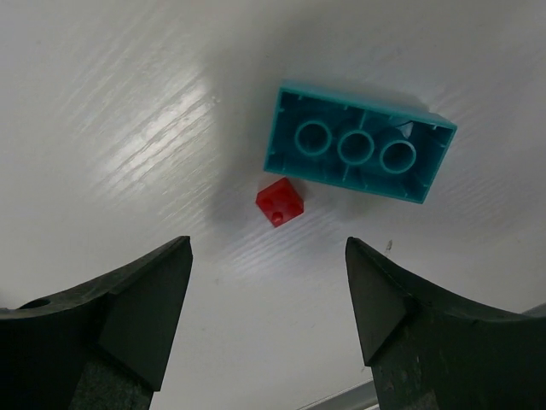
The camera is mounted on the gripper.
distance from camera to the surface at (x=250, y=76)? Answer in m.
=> About 0.133 m.
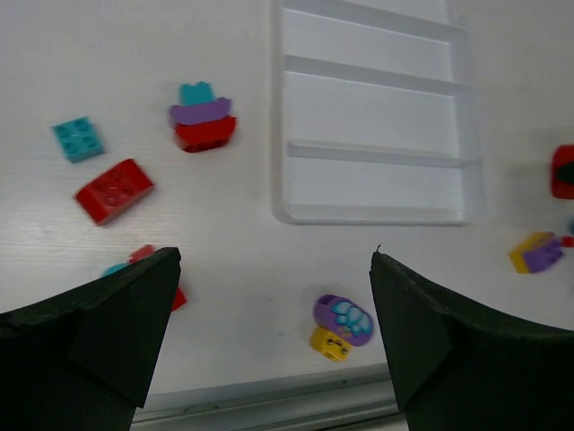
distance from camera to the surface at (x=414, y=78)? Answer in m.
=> About 0.440 m.
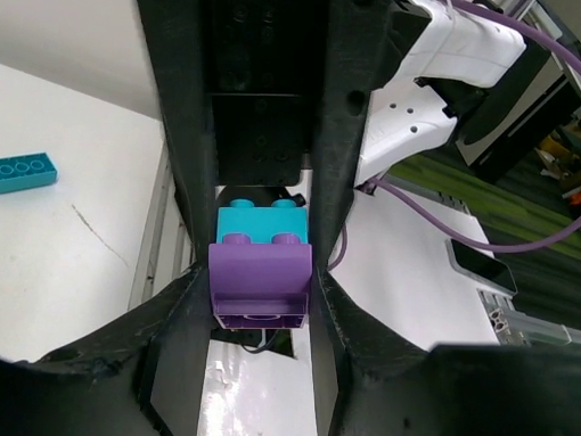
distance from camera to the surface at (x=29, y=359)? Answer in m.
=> About 0.377 m.
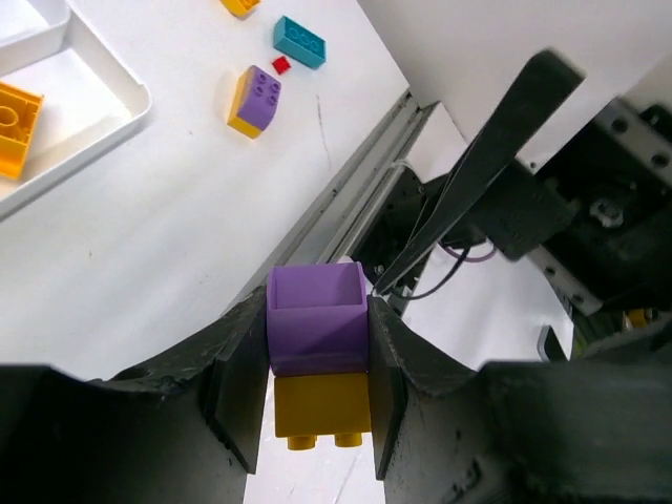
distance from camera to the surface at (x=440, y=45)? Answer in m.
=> About 0.663 m.
